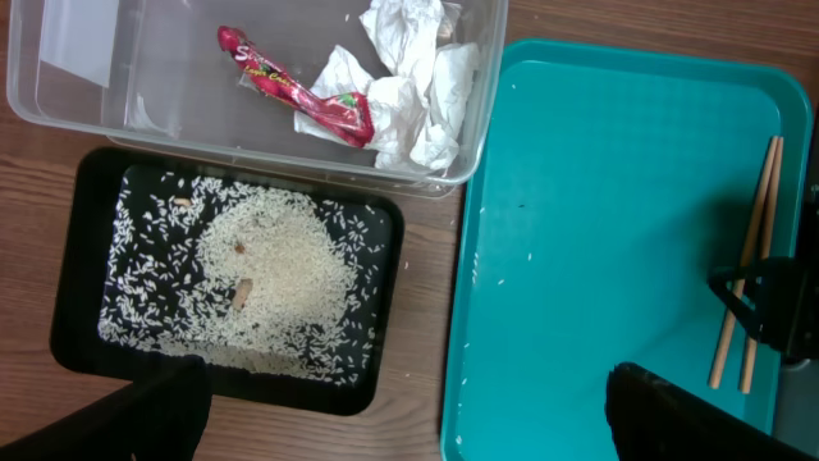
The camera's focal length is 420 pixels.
### Follow the gripper's pointing line: does it get within 4 centimetres of the red wrapper?
A) No
B) Yes
A

### Tell me whether the black tray at (383, 319) sits left of the fingers.
A) No
B) Yes
B

### Given the gripper's current pointing direction, how far ahead of the fingertips is the teal tray at (602, 231)?
A) 27.6 centimetres
B) 18.1 centimetres
C) 63.9 centimetres
D) 42.0 centimetres
A

### How far ahead of your fingertips is the napkins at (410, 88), counting only the way the gripper faces?
A) 28.0 centimetres
B) 47.2 centimetres
A

### Is the teal tray at (602, 231) right of the gripper or left of it?
A) left
B) right
B

### Does the TCP fall short of the red wrapper after 10 centimetres along its heading?
A) Yes
B) No
A

### How far does the rice sit from the gripper fingertips?
A) 7.7 centimetres
B) 3.8 centimetres
C) 15.4 centimetres
D) 30.8 centimetres
D

